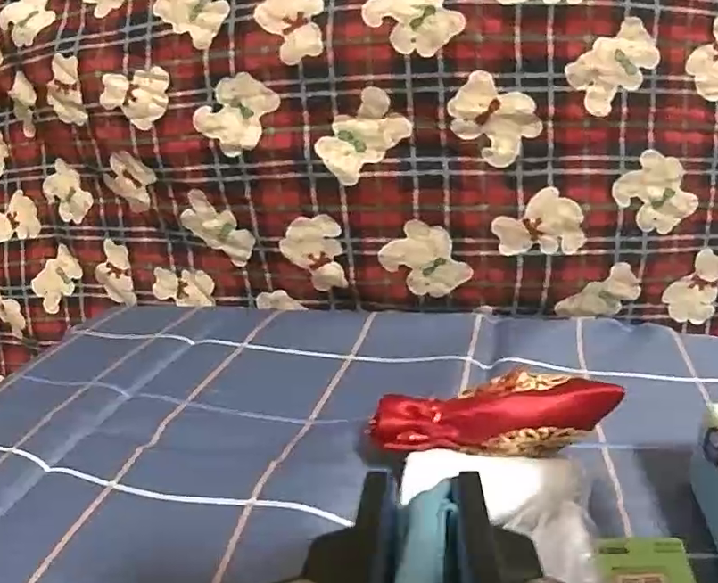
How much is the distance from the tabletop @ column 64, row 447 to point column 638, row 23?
49.7 centimeters

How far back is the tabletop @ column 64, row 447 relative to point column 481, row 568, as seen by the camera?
21.5 centimeters

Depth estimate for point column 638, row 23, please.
34.3 centimeters

